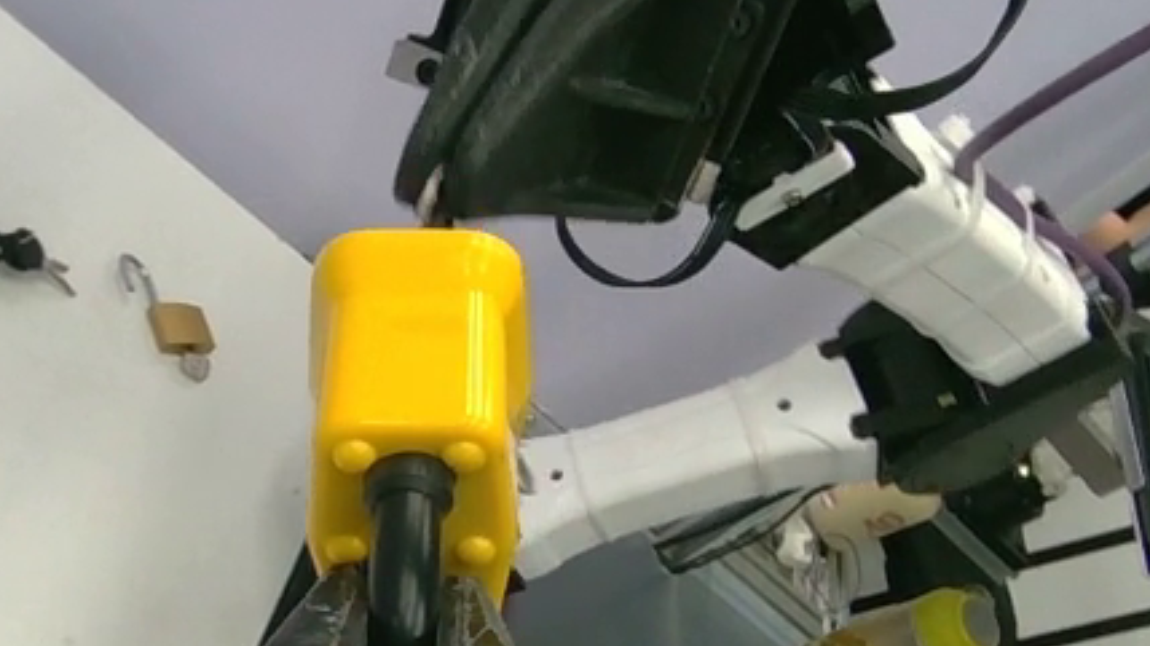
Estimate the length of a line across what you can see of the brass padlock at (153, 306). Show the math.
True size ≈ 7.7 cm
Opposite edges: (118, 274), (207, 355)
Apparent size = √((207 − 118)² + (355 − 274)²) = 120 px
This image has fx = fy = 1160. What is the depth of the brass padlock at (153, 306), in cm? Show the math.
Depth = focal length × true size ÷ apparent size = 1160 × 7.7 ÷ 120 = 74.4 cm
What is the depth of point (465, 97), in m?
0.20
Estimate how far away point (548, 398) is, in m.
0.96
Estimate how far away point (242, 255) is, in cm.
81.1
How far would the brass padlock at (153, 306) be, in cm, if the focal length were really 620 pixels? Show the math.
Depth = focal length × true size ÷ apparent size = 620 × 7.7 ÷ 120 = 39.8 cm
